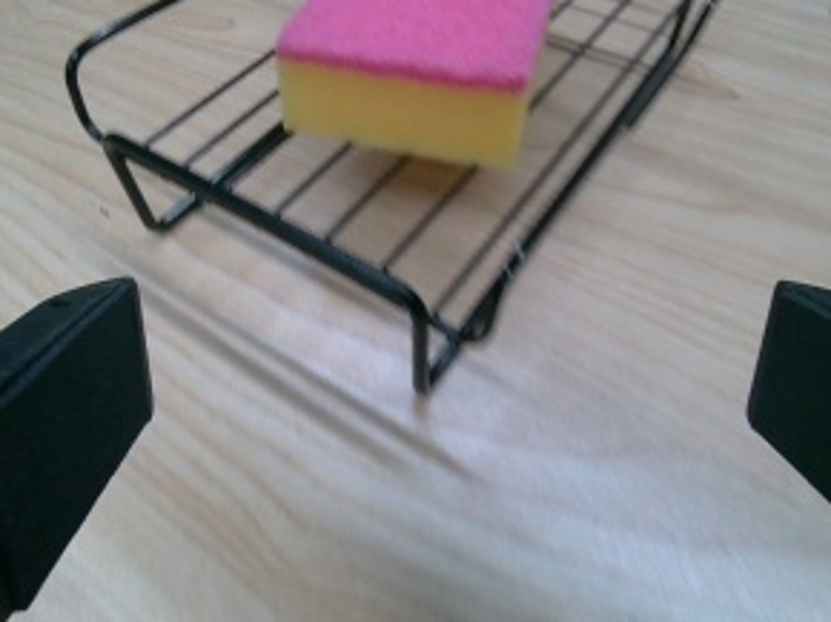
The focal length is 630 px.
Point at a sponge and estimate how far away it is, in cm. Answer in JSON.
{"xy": [408, 44], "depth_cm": 16.3}
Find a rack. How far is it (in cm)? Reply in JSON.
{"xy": [454, 222], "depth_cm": 21.0}
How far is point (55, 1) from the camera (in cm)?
31.4
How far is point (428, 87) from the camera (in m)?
0.16
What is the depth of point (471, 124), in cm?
16.5
